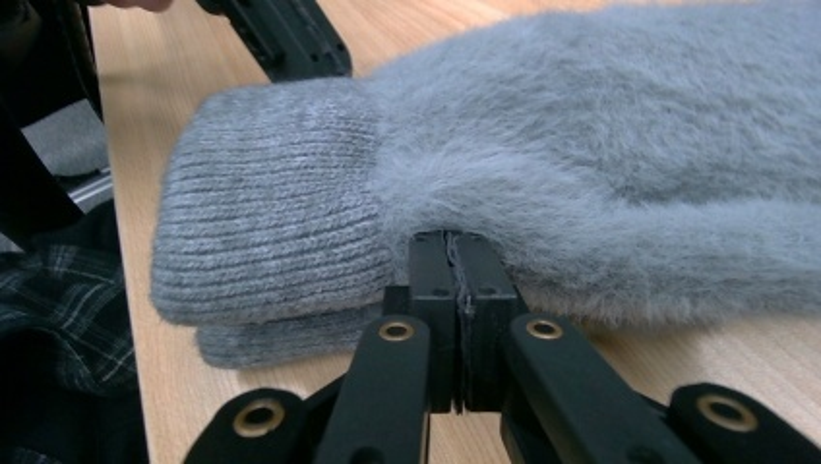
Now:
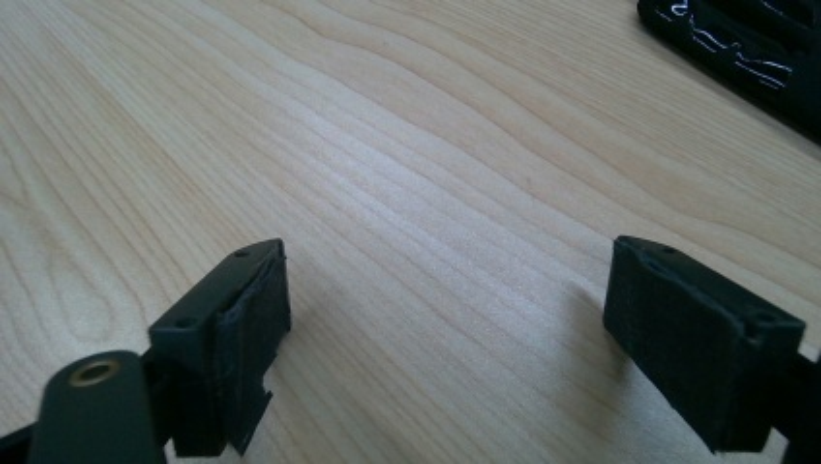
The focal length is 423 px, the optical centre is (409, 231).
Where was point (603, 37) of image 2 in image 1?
out of view
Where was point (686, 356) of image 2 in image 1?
on the gripper
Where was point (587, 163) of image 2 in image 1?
out of view
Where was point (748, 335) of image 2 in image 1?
on the gripper
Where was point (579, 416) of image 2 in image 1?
out of view
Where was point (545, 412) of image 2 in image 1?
out of view
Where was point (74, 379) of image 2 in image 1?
on the gripper
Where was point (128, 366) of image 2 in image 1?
on the gripper
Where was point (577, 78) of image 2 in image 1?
out of view
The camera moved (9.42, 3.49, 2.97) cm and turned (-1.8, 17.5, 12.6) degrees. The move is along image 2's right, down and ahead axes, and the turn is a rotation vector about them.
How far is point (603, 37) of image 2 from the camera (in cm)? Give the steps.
Match in image 1: out of view, so can't triangulate
Depth by eye ≈ 15.5 cm
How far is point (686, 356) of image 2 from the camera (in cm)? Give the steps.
Match in image 1: it moves with the camera, so can't triangulate
Depth by eye ≈ 6.6 cm
